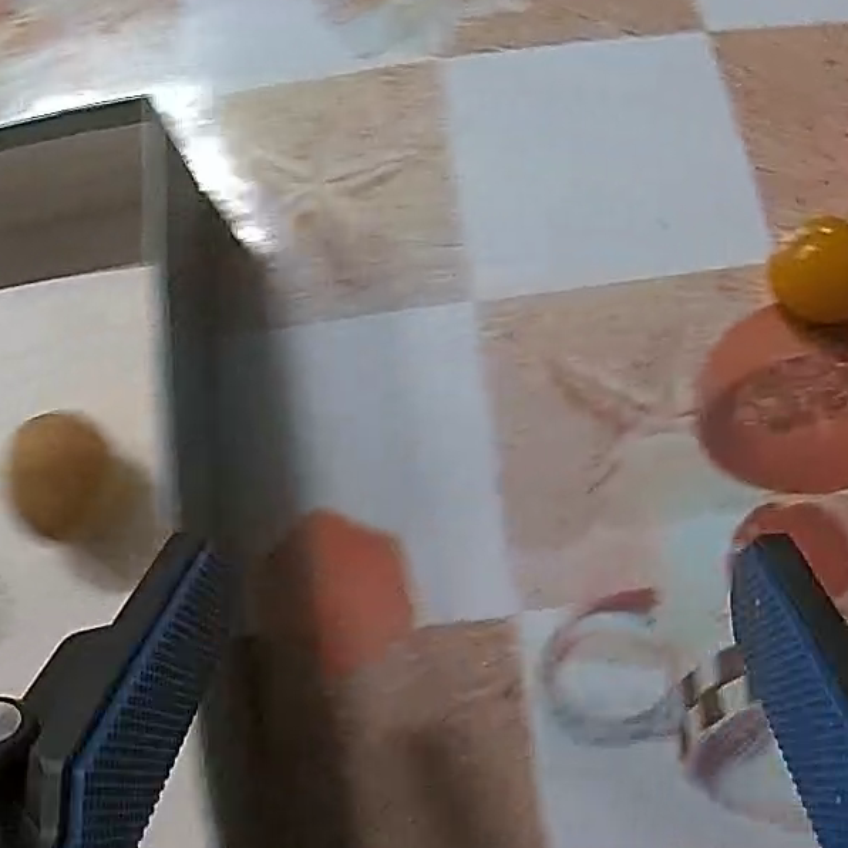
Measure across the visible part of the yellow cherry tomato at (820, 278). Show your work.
Physical size ≈ 2.2 cm
Opposite edges: (820, 216), (820, 325)
Apparent size = 325 - 216 = 109 px
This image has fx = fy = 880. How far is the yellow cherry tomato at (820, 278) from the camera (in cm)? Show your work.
Distance = focal length × physical size / apparent size = 880 × 2.2 / 109 = 17.8 cm
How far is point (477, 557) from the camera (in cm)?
16.3
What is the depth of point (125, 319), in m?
0.18
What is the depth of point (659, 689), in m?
0.15
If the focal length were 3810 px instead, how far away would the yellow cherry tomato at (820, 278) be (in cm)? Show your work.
Distance = focal length × physical size / apparent size = 3810 × 2.2 / 109 = 76.9 cm
